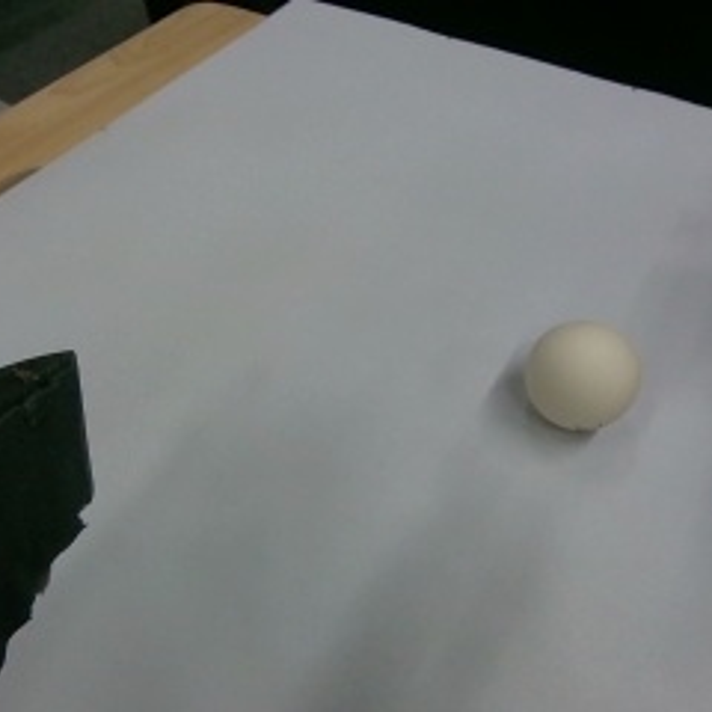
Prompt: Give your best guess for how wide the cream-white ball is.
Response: Approx. 1.5 inches.

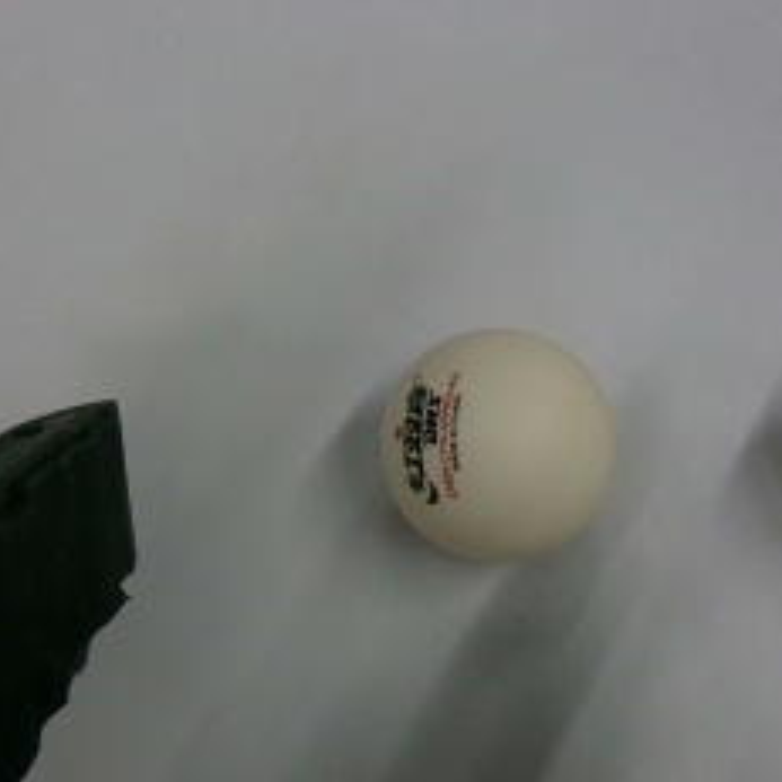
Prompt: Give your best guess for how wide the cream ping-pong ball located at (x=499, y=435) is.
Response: Approx. 1.5 inches.

